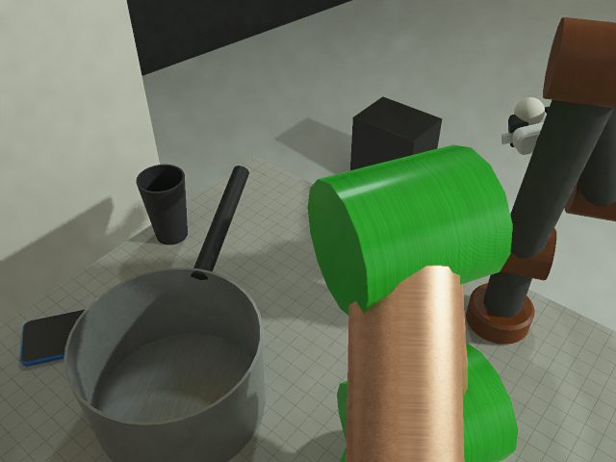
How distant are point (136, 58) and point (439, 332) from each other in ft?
3.096

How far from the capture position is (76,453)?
645 millimetres

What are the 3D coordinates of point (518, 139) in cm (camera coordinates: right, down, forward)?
(28.5, -12.5, 81.6)

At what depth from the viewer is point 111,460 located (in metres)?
0.639

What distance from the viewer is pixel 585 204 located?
685mm

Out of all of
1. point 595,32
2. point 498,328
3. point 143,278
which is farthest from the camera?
point 498,328

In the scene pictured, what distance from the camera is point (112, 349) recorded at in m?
0.704

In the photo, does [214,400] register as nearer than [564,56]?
No

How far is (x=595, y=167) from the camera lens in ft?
1.903

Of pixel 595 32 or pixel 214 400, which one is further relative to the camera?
pixel 214 400

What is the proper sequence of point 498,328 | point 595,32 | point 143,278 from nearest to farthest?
point 595,32
point 143,278
point 498,328

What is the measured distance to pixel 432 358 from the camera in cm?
39.6

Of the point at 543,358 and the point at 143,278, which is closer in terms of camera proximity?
the point at 143,278

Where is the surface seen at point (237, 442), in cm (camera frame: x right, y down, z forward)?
(-7.4, 22.1, 62.9)

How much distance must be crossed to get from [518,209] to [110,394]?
49.6 centimetres

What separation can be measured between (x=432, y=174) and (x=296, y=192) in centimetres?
57.3

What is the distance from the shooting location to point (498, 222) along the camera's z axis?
0.419 m

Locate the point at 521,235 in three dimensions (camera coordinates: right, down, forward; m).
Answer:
(0.224, 0.005, 0.631)

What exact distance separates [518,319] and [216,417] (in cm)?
38.8

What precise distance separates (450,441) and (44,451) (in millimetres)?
466

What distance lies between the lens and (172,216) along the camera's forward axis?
2.785 feet

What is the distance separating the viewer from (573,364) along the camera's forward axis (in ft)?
2.390

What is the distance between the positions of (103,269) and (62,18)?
0.449 m
